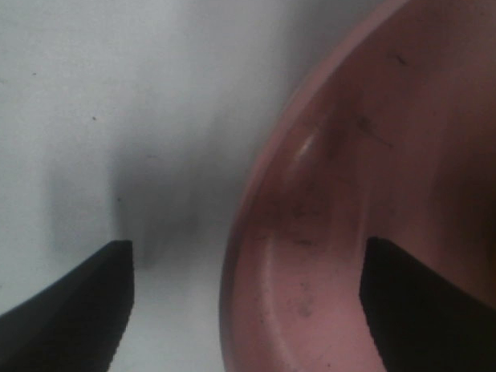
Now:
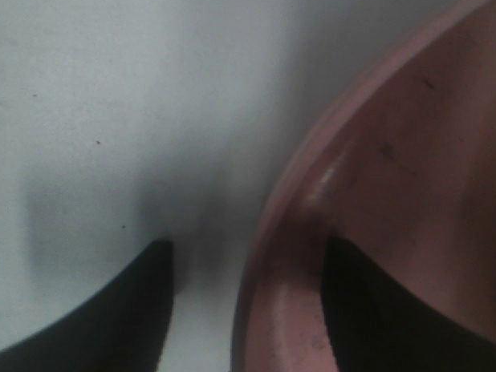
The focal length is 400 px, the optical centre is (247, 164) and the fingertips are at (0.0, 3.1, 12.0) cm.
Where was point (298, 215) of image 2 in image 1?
[278, 187]
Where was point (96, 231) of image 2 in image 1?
[97, 205]
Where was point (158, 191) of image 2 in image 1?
[151, 164]
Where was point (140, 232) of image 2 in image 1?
[135, 205]
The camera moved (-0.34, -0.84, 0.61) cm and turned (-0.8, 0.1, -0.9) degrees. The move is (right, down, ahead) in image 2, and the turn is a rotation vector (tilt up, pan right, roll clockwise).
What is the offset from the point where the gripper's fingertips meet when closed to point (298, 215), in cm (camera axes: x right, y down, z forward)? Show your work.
Same point in image 1: (278, 187)
Lens distortion: small
Corrected for the turn = (278, 187) rotated by (0.8, -0.1, 0.9) degrees = (277, 182)
Parallax in y = 182 - 215 = -33 px
Pixels from centre = 182 - 164 = 18 px
Depth = (focal length · move down - pixels from centre · move ahead) / parallax = (400 · (-0.84) - 18 · 0.61) / (-33) = (-336 - 10.98) / (-33) = -346.98 / (-33) = 10.5 cm
Right of the camera = (x - centre x) · depth / focal length = (298 - 247) · 10.5 / 400 = 1.3 cm
Down from the camera = (y - centre y) · depth / focal length = (215 - 164) · 10.5 / 400 = 1.3 cm
Offset = (right, down, depth) - fingertips = (1.3, 1.3, 10.5) - (0.0, 3.1, 12.0) = (1.3, -1.8, -1.5) cm
Between the fingers? no
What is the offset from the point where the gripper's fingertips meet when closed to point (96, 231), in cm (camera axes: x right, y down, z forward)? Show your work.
Same point in image 1: (97, 205)
Lens distortion: small
Corrected for the turn = (97, 205) rotated by (0.8, -0.1, 0.9) degrees = (96, 197)
Parallax in y = 197 - 231 = -34 px
Pixels from centre = 197 - 164 = 33 px
Depth = (focal length · move down - pixels from centre · move ahead) / parallax = (400 · (-0.84) - 33 · 0.61) / (-34) = (-336 - 20.13) / (-34) = -356.13 / (-34) = 10.5 cm
Right of the camera = (x - centre x) · depth / focal length = (96 - 247) · 10.5 / 400 = -4.0 cm
Down from the camera = (y - centre y) · depth / focal length = (231 - 164) · 10.5 / 400 = 1.8 cm
Offset = (right, down, depth) - fingertips = (-4.0, 1.8, 10.5) - (0.0, 3.1, 12.0) = (-4.0, -1.3, -1.5) cm
Between the fingers? maybe
